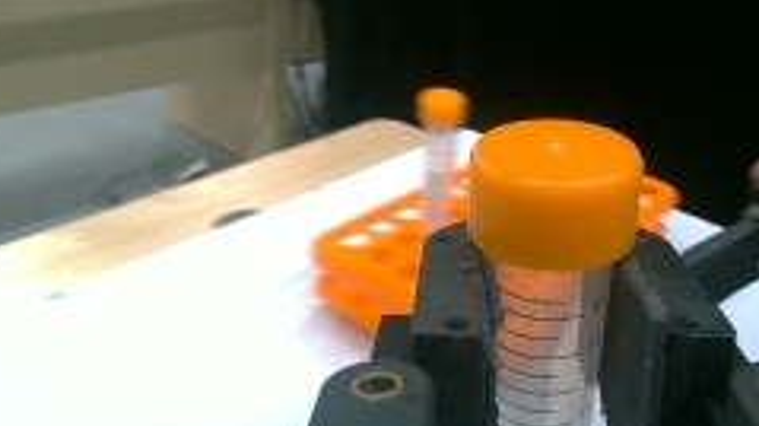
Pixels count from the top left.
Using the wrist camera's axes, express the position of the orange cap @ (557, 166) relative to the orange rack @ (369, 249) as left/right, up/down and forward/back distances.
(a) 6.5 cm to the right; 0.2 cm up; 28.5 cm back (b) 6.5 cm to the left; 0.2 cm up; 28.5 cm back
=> (a)
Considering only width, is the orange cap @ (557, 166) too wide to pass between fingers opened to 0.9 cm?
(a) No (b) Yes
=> (b)
